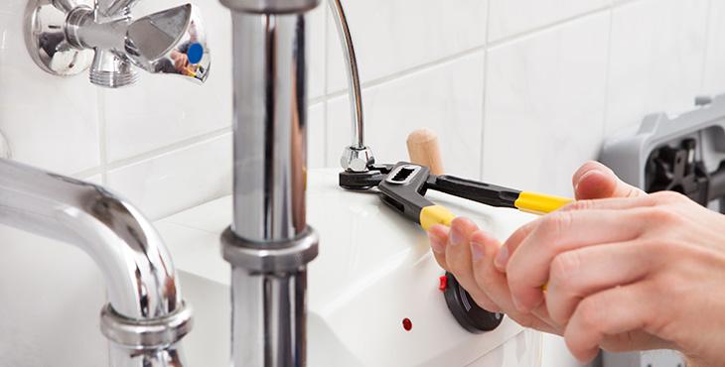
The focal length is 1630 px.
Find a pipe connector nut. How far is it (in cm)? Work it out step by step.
Pixel: (270, 252)
Edges: (221, 253), (317, 251)
Apparent span = √((317 - 221)² + (253 - 251)²) = 96 px
True span ≈ 4.4 cm
Depth = focal length · true span / apparent span = 1630 · 4.4 / 96 = 74.7 cm
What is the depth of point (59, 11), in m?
1.07
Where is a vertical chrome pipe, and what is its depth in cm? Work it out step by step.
Pixel: (270, 126)
Edges: (268, 15), (270, 239)
Apparent span = √((270 - 268)² + (239 - 15)²) = 224 px
True span ≈ 10.3 cm
Depth = focal length · true span / apparent span = 1630 · 10.3 / 224 = 75.0 cm
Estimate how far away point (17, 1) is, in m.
1.05
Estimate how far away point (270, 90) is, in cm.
74.8
